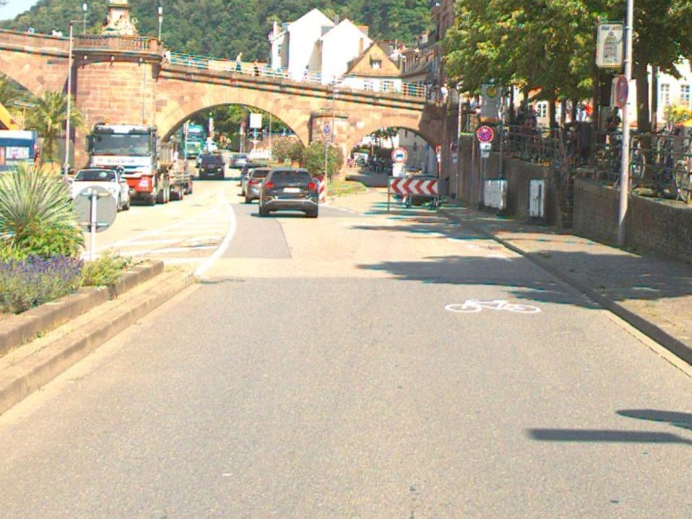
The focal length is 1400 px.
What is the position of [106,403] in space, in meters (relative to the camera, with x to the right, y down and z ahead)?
(-1.49, 0.85, 8.92)

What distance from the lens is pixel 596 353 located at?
1119 cm

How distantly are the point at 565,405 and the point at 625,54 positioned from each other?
16829mm

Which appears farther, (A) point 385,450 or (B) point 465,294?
(B) point 465,294

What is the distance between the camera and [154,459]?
7.32 meters

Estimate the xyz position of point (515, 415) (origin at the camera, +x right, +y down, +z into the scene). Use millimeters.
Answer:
(1013, 885, 8411)

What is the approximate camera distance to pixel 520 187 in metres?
44.2

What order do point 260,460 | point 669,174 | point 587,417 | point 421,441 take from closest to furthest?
point 260,460, point 421,441, point 587,417, point 669,174

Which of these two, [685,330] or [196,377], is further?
[685,330]

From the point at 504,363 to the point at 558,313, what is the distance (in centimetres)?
381

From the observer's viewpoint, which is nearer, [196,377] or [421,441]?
[421,441]

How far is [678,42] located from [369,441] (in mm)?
23719

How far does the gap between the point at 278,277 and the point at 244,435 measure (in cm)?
1126

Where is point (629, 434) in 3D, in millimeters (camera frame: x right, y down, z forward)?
(1565, 924, 7759)

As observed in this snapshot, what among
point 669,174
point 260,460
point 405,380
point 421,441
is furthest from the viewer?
point 669,174

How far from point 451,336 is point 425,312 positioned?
1.78 m

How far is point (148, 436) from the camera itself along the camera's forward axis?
7.87m

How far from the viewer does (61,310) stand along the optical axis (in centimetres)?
1162

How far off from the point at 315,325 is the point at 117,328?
189 cm

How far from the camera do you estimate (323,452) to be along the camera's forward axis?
24.0 feet

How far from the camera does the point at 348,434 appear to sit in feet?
25.7

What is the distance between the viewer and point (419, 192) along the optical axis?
175 ft

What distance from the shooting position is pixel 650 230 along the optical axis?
2336 centimetres
